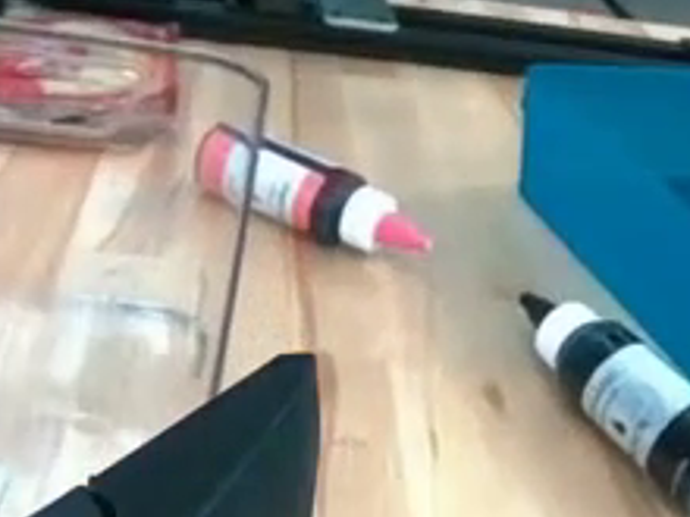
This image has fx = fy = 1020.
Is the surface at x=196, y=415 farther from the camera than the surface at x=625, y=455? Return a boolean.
False
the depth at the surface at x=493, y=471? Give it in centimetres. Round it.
36 centimetres.
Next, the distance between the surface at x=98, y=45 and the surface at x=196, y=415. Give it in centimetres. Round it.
57 centimetres.
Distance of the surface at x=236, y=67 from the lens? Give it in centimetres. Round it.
66 centimetres.
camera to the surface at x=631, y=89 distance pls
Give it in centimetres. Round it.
56 centimetres.
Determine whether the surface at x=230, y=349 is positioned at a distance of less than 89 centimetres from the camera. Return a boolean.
True
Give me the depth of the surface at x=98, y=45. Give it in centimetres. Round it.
62 centimetres.
